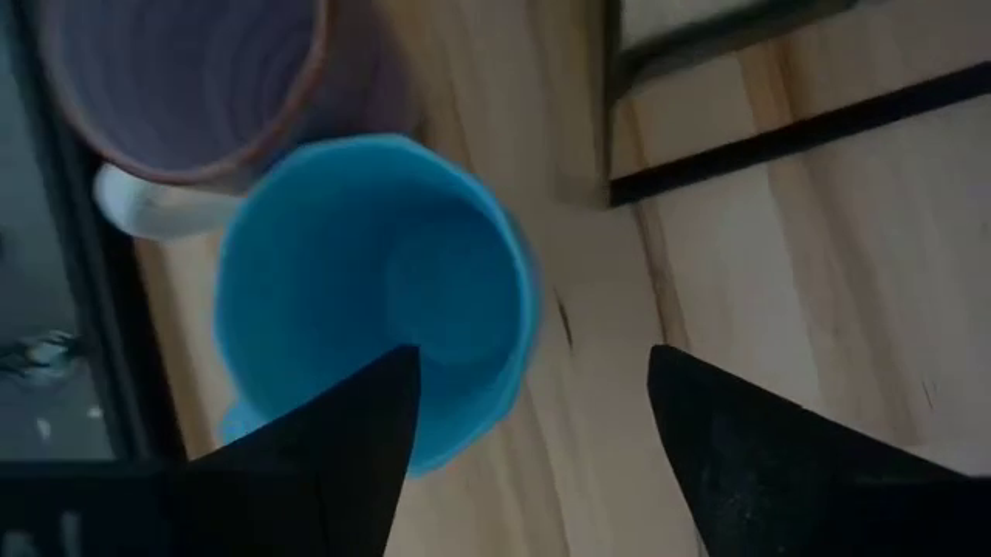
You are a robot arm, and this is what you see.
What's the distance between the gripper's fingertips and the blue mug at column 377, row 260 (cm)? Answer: 11.3 centimeters
